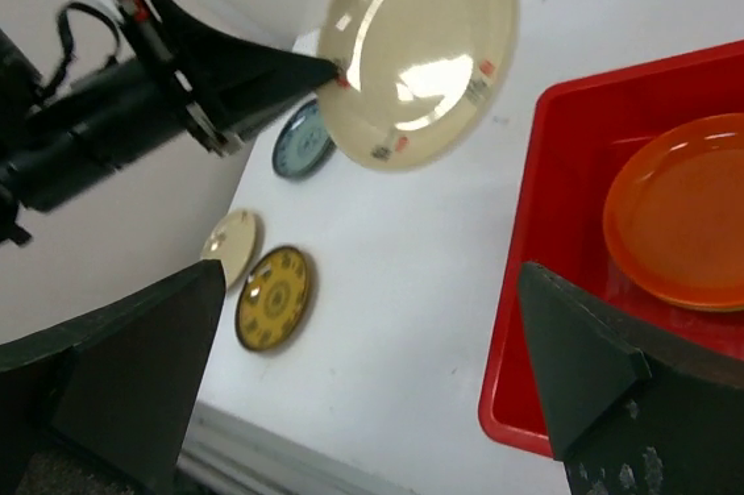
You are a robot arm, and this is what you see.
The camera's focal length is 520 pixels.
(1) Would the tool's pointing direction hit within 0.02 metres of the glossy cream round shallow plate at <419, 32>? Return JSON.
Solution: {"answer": false}
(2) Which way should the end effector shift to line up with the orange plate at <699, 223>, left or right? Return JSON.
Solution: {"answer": "right"}
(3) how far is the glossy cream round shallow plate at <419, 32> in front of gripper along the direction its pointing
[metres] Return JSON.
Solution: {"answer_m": 0.196}
